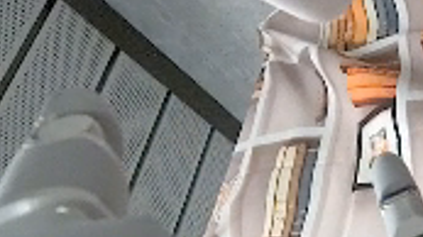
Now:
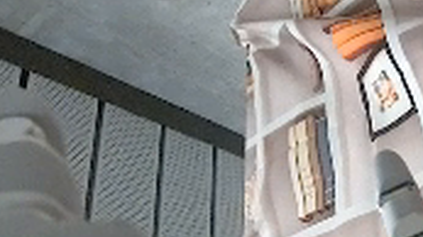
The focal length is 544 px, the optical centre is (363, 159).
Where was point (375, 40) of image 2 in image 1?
[385, 96]
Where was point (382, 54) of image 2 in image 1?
[387, 113]
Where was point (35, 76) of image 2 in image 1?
[62, 3]
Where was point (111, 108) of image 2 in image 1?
[124, 58]
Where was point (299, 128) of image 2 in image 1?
[289, 151]
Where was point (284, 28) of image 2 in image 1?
[306, 50]
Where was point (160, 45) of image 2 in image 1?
[190, 16]
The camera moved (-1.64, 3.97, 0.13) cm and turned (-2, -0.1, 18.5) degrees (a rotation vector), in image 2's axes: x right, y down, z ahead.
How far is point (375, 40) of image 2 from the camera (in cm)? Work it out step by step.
Same point in image 1: (385, 96)
Lens distortion: small, but non-square pixels can throw off triangulation
Depth ≈ 76.6 cm
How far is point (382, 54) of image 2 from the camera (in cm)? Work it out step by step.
Same point in image 1: (387, 113)
Lens distortion: small, but non-square pixels can throw off triangulation
Depth ≈ 75.6 cm
